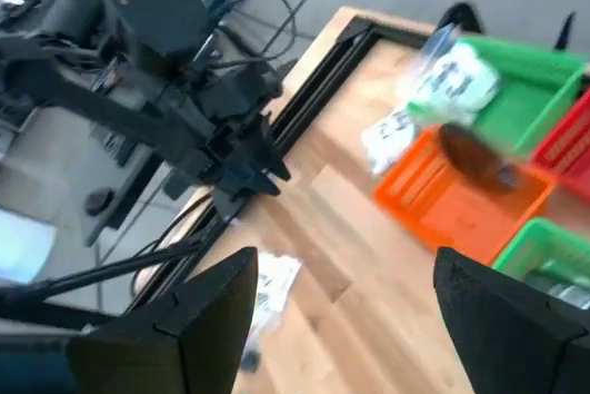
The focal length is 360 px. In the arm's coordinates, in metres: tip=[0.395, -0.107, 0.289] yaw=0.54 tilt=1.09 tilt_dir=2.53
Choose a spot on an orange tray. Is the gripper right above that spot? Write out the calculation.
Orange tray: at (469, 219)
Going straight down, the gripper lands at: (541, 373)
Offset right in the image ≈ -0.022 m
Offset up in the image ≈ 0.158 m
Image right, in the arm's axes = (cos(yaw), sin(yaw)) = (cos(0.54), sin(0.54)) = (0.858, 0.514)
Image up, in the arm's axes = (-sin(yaw), cos(yaw)) = (-0.514, 0.858)
Move = offset right * image right + offset up * image up = -0.022 * (0.858, 0.514) + 0.158 * (-0.514, 0.858) = (-0.100, 0.124) m
New position = tip + move = (0.395, -0.107) + (-0.100, 0.124) = (0.295, 0.017) m
Distance to move = sqrt((-0.100)^2 + 0.124^2) = 0.159 m
Lined up (within 0.02 m)? 0.159 >= 0.02, so no
